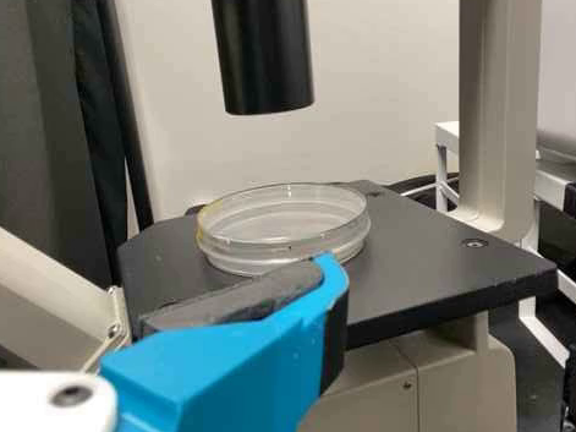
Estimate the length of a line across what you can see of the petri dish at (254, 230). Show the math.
True size ≈ 8.7 cm
Edges: (197, 241), (367, 213)
Apparent size = √((367 - 197)² + (241 - 213)²) = 172 px
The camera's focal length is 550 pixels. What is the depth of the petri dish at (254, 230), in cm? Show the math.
Depth = focal length × true size / apparent size = 550 × 8.7 / 172 = 27.8 cm
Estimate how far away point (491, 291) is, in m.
0.232
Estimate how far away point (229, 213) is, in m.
0.290
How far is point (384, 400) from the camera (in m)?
0.276
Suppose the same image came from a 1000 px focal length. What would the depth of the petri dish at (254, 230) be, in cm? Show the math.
Depth = focal length × true size / apparent size = 1000 × 8.7 / 172 = 50.6 cm
